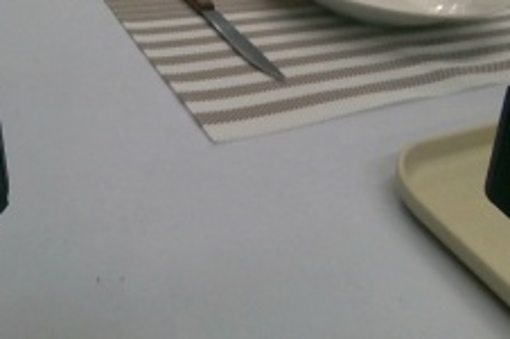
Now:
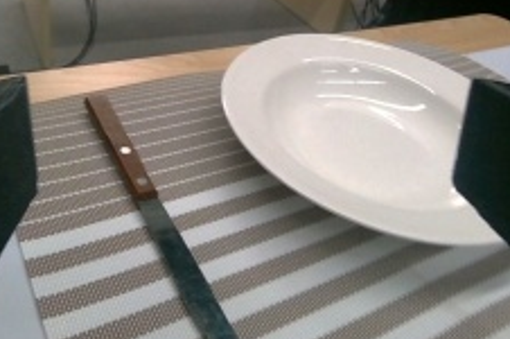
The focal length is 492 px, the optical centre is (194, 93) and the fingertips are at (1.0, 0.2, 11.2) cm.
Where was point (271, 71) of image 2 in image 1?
out of view
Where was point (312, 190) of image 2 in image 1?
out of view
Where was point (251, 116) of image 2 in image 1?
out of view
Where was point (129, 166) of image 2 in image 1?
out of view
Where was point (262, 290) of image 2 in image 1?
[290, 51]
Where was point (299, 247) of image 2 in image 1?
[317, 37]
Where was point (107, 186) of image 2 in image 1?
[176, 6]
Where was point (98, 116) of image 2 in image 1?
out of view
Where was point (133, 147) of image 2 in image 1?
out of view
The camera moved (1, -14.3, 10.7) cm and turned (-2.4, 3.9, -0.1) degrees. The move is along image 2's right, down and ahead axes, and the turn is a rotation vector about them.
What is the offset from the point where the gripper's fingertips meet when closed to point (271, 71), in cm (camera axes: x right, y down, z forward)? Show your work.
Match in image 1: out of view, so can't triangulate
Estimated depth ~ 36.7 cm
Right of the camera = (x - centre x) * depth / focal length = (271 - 194) * 36.7 / 492 = 5.7 cm
Down from the camera = (y - centre y) * depth / focal length = (71 - 93) * 36.7 / 492 = -1.6 cm
From the fingertips = (right, down, depth) - fingertips = (5.7, -1.6, 36.7) - (1.0, 0.2, 11.2) = (4.7, -1.8, 25.5) cm
Between the fingers? no
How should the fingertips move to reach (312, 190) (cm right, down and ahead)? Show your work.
Match in image 1: out of view, so can't triangulate
Estimated depth ~ 26.0 cm
Right of the camera = (x - centre x) * depth / focal length = (312 - 194) * 26.0 / 492 = 6.2 cm
Down from the camera = (y - centre y) * depth / focal length = (190 - 93) * 26.0 / 492 = 5.1 cm
From the fingertips = (right, down, depth) - fingertips = (6.2, 5.1, 26.0) - (1.0, 0.2, 11.2) = (5.2, 4.9, 14.8) cm
Between the fingers? no
